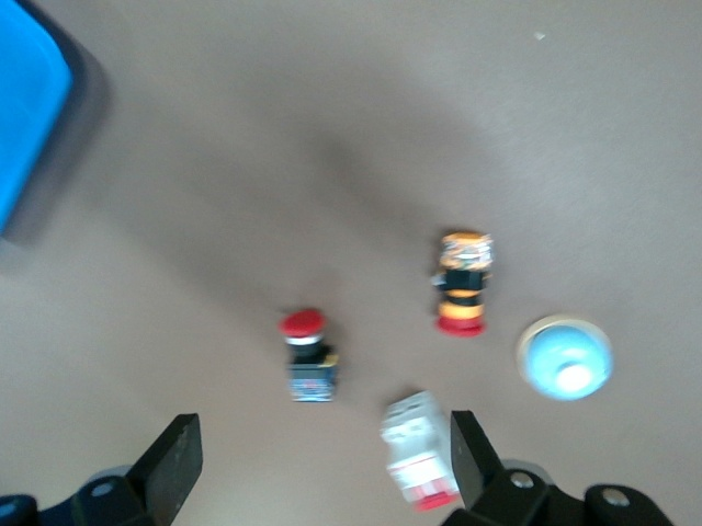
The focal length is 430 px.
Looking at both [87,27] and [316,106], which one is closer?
[316,106]

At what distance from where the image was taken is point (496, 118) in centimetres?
30.4

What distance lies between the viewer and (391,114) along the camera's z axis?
31.9cm

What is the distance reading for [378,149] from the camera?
0.329m

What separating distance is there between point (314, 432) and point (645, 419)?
11.52 inches

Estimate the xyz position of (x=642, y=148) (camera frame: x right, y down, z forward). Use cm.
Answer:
(19.8, -8.0, 28.9)

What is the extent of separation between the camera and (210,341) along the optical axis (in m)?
0.419

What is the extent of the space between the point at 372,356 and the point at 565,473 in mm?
201

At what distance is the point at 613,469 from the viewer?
1.191ft

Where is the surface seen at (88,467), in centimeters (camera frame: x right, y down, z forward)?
(-32.7, 25.0, 51.7)

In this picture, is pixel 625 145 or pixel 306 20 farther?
pixel 306 20

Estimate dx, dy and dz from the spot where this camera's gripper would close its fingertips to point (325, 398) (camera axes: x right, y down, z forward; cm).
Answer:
(-1.4, 5.9, 21.4)

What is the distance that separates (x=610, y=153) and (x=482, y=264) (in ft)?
0.382

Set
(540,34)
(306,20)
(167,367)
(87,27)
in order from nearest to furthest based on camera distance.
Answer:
1. (540,34)
2. (306,20)
3. (87,27)
4. (167,367)

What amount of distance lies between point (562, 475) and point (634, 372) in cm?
11.7

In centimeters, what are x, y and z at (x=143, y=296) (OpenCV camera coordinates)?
(-21.0, 3.2, 42.2)

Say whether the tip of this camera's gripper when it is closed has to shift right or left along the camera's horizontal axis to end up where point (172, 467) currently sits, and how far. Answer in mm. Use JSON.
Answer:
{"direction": "left", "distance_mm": 43}

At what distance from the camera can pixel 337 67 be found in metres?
0.318

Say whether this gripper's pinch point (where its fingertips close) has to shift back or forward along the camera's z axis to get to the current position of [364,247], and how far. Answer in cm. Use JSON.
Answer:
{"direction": "forward", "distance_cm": 19.1}

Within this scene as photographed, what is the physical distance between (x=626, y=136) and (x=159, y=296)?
41.8cm

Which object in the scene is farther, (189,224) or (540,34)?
(189,224)

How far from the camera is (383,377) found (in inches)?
15.28

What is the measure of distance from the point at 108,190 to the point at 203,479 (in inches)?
13.02

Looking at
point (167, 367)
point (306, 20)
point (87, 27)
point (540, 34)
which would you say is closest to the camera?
point (540, 34)

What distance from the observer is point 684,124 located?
28.0 centimetres

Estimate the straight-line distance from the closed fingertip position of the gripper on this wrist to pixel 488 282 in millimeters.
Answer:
218

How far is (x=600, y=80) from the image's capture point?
0.283 m
